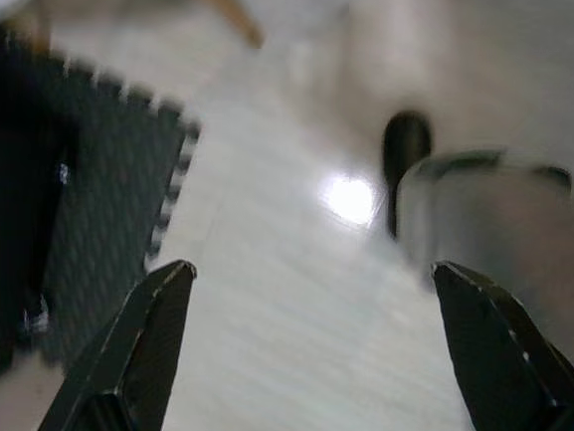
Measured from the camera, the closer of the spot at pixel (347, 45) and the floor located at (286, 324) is the spot at pixel (347, 45).
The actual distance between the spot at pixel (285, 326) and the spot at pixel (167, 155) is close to 33 centimetres.
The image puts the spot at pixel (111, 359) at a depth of 7 centimetres.
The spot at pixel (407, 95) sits 58 centimetres from the camera.
